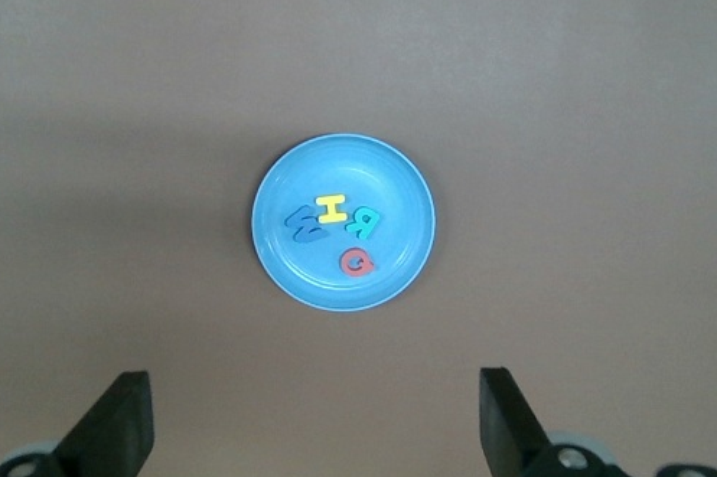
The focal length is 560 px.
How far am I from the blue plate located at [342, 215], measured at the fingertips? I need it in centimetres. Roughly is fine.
45
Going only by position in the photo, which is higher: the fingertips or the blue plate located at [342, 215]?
the blue plate located at [342, 215]
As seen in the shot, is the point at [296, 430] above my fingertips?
no
